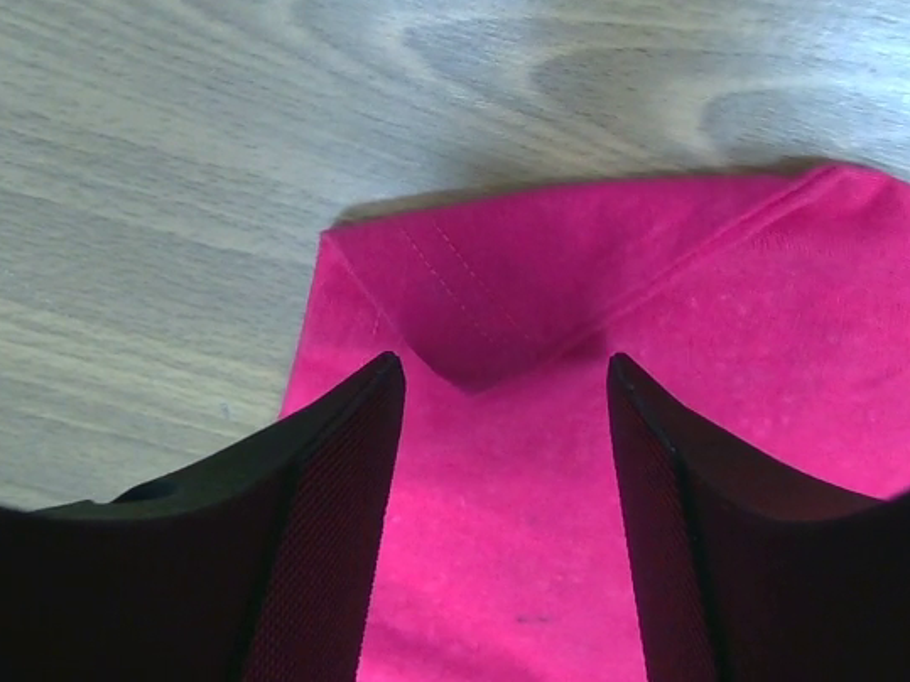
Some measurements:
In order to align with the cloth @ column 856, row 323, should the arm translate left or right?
right
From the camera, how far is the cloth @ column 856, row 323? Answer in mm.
151
